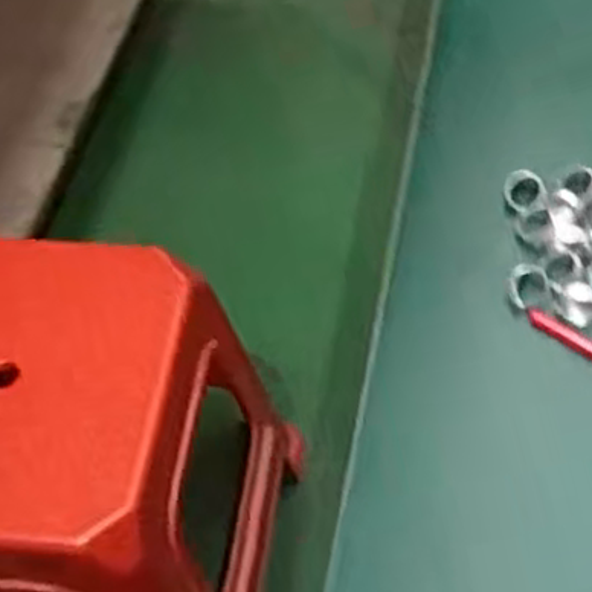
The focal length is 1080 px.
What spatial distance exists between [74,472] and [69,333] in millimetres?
115

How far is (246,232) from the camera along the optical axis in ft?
5.624

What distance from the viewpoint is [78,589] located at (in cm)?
92.3

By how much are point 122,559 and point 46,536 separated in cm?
6.3

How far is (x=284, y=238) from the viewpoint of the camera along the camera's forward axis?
1700 mm

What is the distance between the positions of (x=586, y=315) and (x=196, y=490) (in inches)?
32.07

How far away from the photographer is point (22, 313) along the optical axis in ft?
3.093

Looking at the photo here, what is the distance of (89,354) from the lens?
3.025 ft

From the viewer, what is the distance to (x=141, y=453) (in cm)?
88.4

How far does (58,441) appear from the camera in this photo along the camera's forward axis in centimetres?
91.0

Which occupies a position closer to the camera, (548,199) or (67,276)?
(548,199)

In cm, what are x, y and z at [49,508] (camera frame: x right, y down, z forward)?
(-18.8, 16.1, 88.3)

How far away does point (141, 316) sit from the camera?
0.935 meters

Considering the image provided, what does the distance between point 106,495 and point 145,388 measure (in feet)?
0.287

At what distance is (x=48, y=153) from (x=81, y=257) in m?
0.420

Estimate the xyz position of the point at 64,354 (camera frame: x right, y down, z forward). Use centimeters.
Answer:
(-18.9, 4.6, 92.6)

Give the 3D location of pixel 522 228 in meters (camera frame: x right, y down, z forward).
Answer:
(0.147, -0.044, 0.691)

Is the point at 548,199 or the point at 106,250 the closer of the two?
the point at 548,199

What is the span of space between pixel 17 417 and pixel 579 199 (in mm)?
497

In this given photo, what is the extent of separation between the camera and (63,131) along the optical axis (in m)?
1.343
